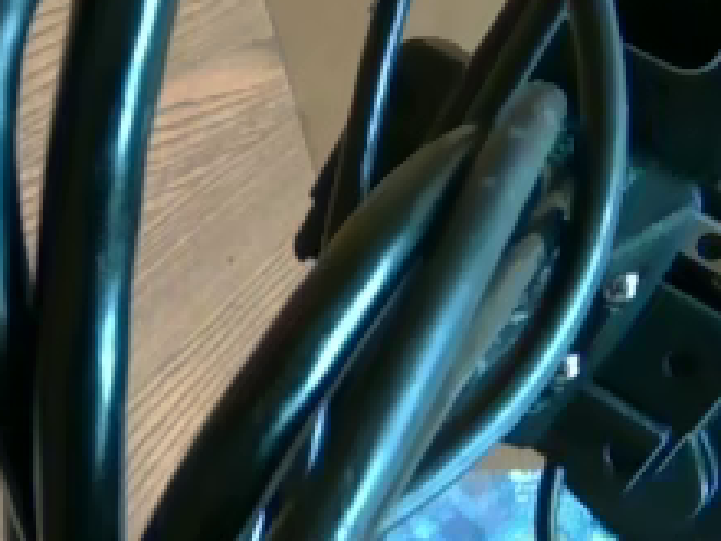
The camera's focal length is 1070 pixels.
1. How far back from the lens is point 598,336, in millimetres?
~249 mm
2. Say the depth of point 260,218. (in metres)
~0.880 m
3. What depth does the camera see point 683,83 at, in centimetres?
~24.1 cm
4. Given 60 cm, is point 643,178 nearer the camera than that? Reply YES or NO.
YES
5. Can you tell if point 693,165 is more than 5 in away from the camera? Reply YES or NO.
YES
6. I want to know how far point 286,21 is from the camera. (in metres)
~0.955 m
